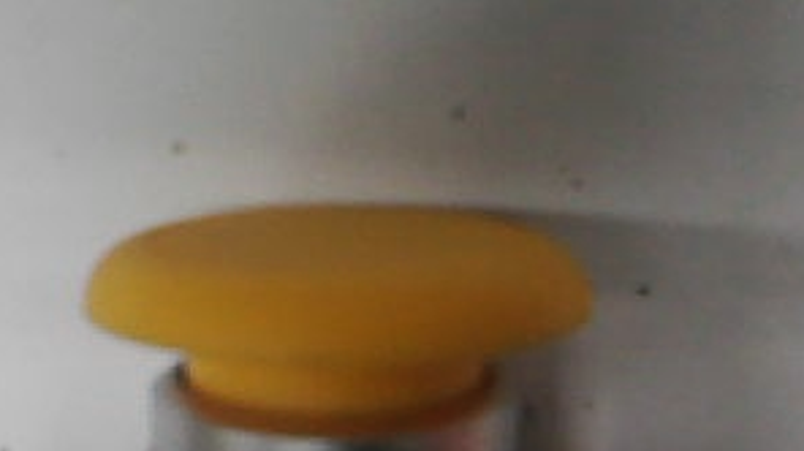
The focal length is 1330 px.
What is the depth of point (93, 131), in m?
0.122
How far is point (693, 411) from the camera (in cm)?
12.2
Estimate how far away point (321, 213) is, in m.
0.111
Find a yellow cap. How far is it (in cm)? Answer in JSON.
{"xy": [319, 316], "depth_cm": 9.1}
